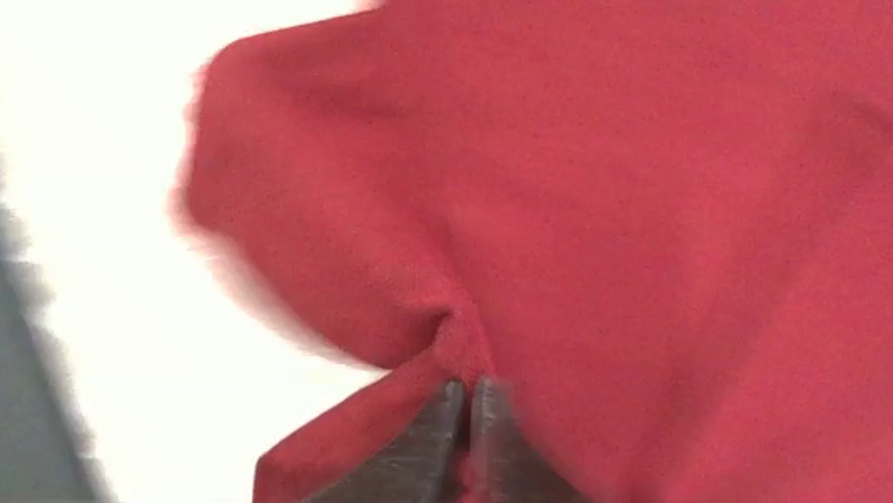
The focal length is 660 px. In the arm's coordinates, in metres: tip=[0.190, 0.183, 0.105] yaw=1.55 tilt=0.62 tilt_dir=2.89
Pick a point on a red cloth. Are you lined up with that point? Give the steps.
Red cloth: pixel (670, 174)
Going straight down, the gripper lands at: (444, 316)
Error right in the picture: about 0.083 m
Error up in the picture: about 0.044 m
Picture right, in the arm's axes = (cos(yaw), sin(yaw)) = (cos(1.55), sin(1.55)) = (0.021, 1.000)
Picture up, in the arm's axes = (-sin(yaw), cos(yaw)) = (-1.000, 0.021)
Move = error right * picture right + error up * picture up = 0.083 * (0.021, 1.000) + 0.044 * (-1.000, 0.021) = (-0.042, 0.084) m
Target = tip + move = (0.190, 0.183) + (-0.042, 0.084) = (0.148, 0.267) m
Length of the move = sqrt((-0.042)^2 + 0.084^2) = 0.094 m
Lined up (within 0.02 m)? 0.094 >= 0.02, so no
